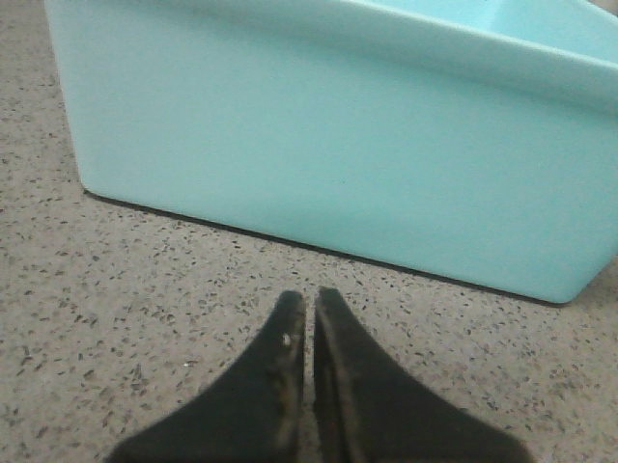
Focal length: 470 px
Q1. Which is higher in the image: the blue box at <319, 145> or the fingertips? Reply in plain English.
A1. In the image, the blue box at <319, 145> appears higher than the fingertips.

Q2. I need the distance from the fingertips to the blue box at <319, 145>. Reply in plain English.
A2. Distance from the fingertips to the blue box at <319, 145>: 3.2 inches.

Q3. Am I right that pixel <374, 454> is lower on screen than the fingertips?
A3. Yes.

